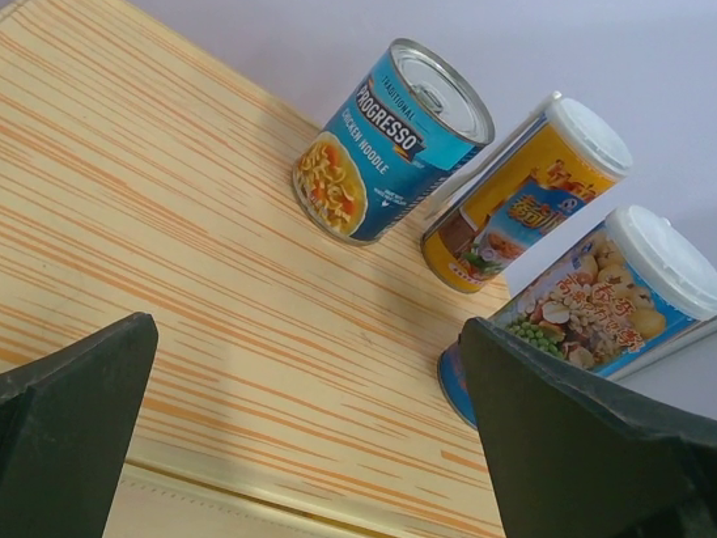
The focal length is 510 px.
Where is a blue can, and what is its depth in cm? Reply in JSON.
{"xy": [414, 121], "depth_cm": 28.1}
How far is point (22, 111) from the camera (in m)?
0.244
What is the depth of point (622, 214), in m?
0.244
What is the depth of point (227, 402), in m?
0.217
